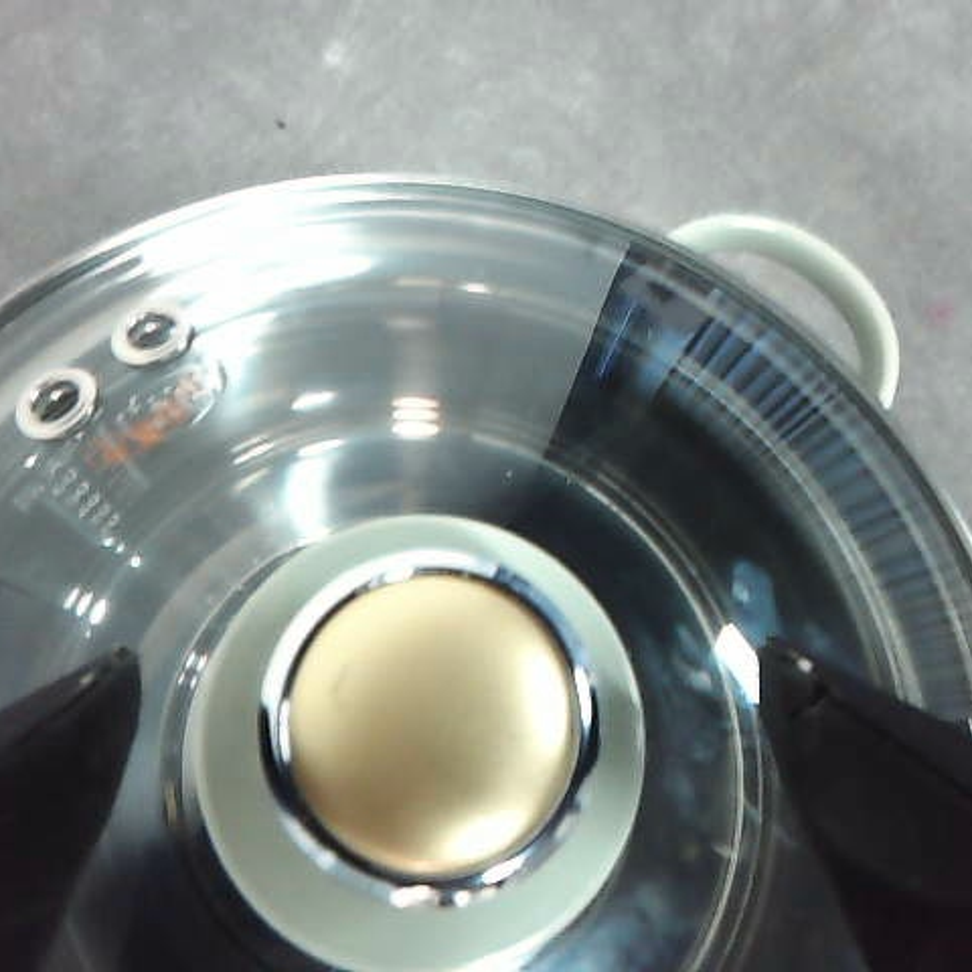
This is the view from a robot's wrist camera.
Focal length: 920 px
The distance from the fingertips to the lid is 1.6 cm.
